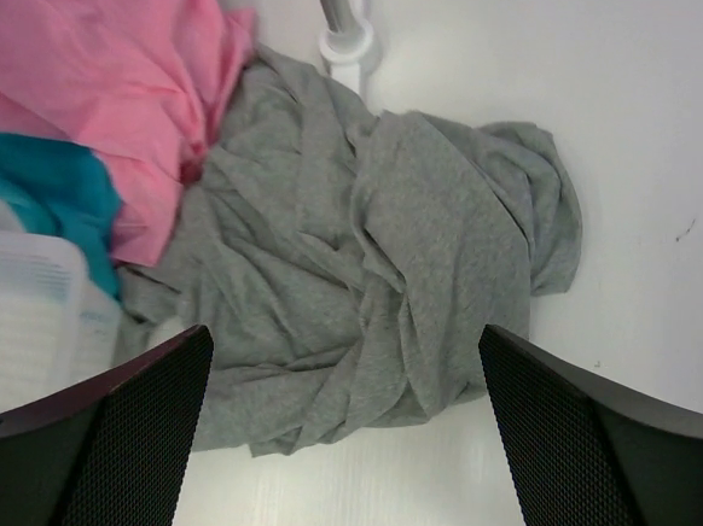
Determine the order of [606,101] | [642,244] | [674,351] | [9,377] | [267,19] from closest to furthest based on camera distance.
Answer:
1. [674,351]
2. [642,244]
3. [606,101]
4. [9,377]
5. [267,19]

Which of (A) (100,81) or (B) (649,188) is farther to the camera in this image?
(A) (100,81)

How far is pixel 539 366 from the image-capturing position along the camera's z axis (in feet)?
0.347

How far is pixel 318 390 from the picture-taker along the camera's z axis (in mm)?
360

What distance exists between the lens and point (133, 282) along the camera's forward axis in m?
0.425

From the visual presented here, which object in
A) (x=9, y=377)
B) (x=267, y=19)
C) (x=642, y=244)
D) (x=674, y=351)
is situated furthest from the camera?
(x=267, y=19)

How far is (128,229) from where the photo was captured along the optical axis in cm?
45.1

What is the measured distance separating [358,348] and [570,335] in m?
0.168

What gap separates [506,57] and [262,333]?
13.28 inches

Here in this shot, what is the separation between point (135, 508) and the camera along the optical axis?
0.096 metres

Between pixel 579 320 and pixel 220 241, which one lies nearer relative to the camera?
pixel 579 320

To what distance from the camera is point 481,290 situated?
34.3 cm

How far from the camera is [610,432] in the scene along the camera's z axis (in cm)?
7.6

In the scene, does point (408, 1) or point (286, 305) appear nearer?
point (286, 305)

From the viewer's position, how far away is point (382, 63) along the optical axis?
46.5cm

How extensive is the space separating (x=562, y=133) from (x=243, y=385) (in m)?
0.345

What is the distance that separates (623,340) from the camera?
363mm

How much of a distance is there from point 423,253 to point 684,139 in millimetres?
255

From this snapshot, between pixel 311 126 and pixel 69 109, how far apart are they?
228 mm

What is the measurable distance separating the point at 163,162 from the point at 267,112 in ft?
0.347

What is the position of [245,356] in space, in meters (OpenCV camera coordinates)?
(-0.091, 0.080, 0.402)

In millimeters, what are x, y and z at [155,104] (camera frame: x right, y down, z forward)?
(-177, -143, 425)

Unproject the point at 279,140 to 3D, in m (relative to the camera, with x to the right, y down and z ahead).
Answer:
(-0.065, -0.111, 0.432)
